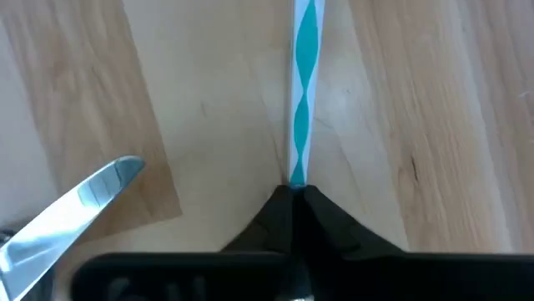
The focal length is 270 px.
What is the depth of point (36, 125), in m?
0.100
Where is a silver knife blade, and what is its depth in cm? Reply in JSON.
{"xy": [34, 249], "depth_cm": 9.0}
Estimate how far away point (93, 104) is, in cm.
10.0
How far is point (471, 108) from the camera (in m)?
0.108
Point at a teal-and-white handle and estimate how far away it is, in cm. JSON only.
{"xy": [306, 45], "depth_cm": 9.8}
